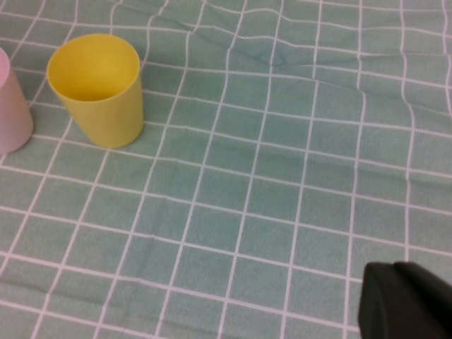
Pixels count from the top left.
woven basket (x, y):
no woven basket in view
